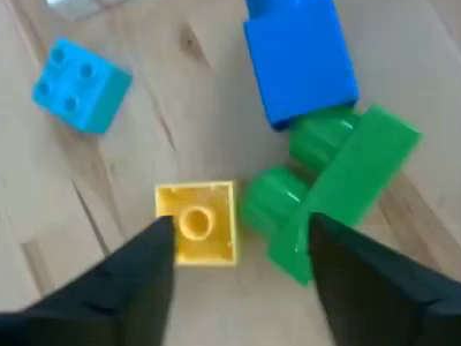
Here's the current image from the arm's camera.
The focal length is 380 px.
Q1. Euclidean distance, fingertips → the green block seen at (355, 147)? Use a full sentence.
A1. From the end effector fingertips to the green block seen at (355, 147) it is 5 centimetres.

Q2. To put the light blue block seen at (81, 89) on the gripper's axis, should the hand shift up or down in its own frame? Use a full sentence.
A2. To aim directly at the light blue block seen at (81, 89), the end effector must shift, in its own frame, up.

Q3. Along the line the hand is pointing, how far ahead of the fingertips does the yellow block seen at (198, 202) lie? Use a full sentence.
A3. Projected onto the approach axis, the distance from the fingertips to the yellow block seen at (198, 202) comes to 4 centimetres.

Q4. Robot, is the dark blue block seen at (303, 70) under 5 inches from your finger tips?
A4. yes

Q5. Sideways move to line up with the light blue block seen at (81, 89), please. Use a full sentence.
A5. I need to move sideways to line up with the light blue block seen at (81, 89), and the move is 7 centimetres left.

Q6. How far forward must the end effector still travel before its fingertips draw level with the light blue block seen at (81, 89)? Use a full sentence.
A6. Along the gripper's pointing direction, the light blue block seen at (81, 89) lies ahead of the fingertips by 7 centimetres.

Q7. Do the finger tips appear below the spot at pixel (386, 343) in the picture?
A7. No.

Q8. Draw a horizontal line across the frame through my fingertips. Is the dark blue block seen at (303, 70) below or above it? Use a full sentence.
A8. The dark blue block seen at (303, 70) appears above the fingertips in the frame.

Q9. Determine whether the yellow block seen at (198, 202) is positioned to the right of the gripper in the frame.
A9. no

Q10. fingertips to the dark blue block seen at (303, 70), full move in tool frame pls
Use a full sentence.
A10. In the end effector's own frame, reaching the dark blue block seen at (303, 70) takes a move of 2 centimetres right, 4 centimetres up and 4 centimetres forward.

